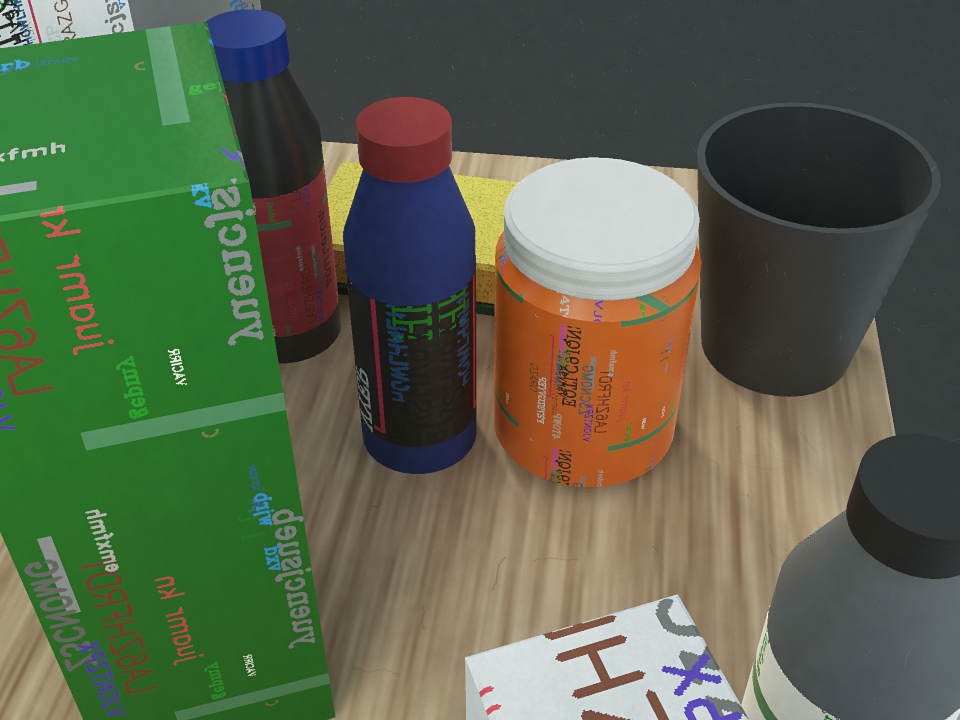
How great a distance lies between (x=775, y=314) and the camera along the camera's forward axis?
435 millimetres

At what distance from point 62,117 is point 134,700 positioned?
0.557ft

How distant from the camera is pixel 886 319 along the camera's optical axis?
5.841 ft

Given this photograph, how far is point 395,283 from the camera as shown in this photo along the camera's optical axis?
37.6cm

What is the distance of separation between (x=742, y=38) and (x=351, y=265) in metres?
2.266

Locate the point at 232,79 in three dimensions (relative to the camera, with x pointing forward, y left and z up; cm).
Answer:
(40.5, 8.7, 9.9)

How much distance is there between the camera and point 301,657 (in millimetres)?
336

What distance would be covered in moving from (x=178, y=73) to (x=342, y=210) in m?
0.262

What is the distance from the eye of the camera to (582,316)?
1.221ft

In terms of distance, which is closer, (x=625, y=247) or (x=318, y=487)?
(x=625, y=247)

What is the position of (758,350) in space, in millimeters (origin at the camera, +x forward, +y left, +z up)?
(453, -110, 4)

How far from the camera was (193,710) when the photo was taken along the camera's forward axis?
338 millimetres

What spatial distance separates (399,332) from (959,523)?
0.203 meters

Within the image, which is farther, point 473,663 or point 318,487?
point 318,487

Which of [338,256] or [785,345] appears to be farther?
[338,256]

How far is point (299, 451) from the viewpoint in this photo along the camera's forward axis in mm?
447

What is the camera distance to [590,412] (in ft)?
1.311
